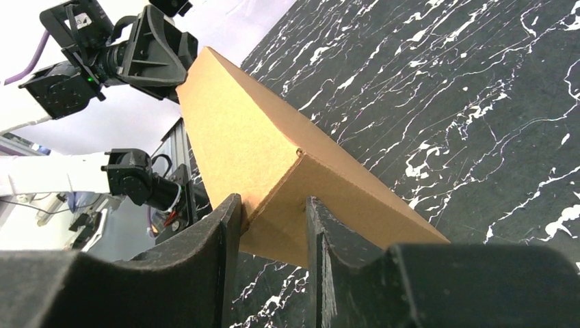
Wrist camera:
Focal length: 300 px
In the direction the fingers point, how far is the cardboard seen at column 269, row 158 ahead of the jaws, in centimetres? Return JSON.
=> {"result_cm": 1.6}
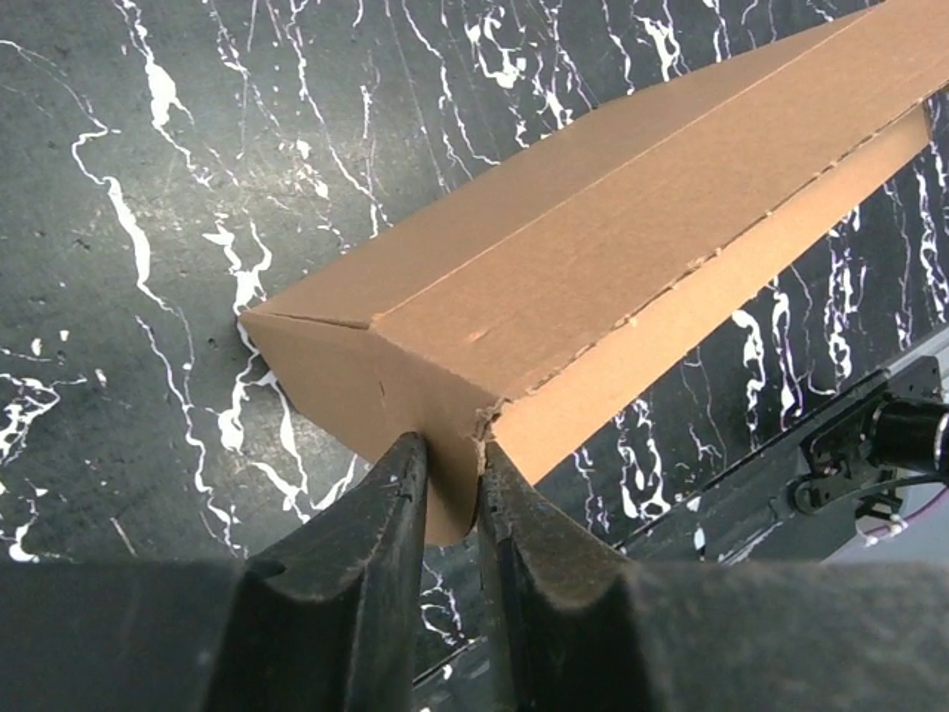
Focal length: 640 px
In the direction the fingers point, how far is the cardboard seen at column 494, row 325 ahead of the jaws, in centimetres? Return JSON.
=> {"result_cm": 1.8}
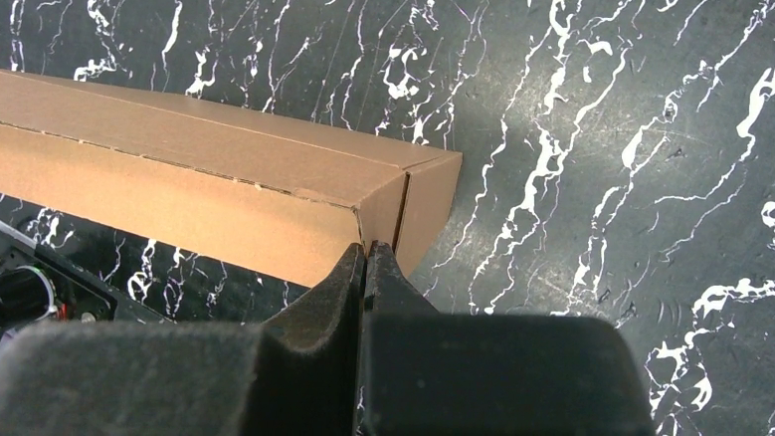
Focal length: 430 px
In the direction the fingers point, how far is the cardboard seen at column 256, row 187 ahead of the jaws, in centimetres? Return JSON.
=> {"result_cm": 3.4}
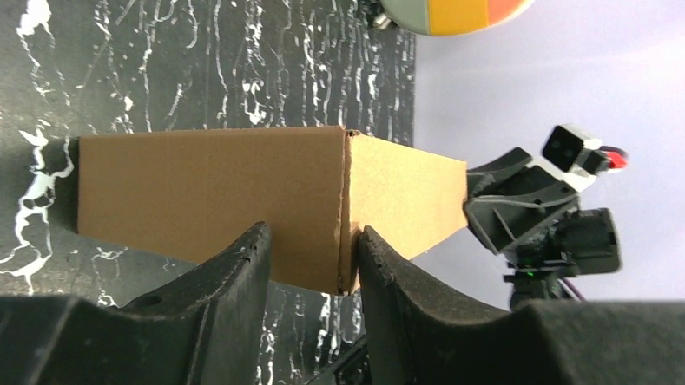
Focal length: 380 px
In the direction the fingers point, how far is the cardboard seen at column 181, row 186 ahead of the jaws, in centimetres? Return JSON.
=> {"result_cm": 2.7}
